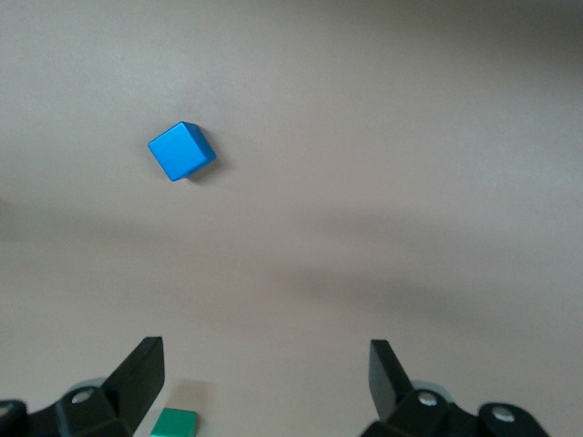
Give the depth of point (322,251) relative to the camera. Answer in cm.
46.7 cm
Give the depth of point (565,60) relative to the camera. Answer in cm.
41.8 cm
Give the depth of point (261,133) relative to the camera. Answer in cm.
43.6 cm
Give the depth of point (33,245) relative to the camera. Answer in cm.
46.5 cm
